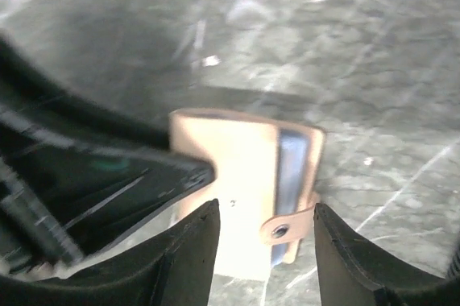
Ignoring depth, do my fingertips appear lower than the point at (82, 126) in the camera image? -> Yes.
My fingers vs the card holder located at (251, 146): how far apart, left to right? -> Left 0.9 centimetres.
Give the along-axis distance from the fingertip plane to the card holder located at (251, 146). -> 4.9 centimetres.
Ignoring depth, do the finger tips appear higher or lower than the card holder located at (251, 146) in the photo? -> Lower.
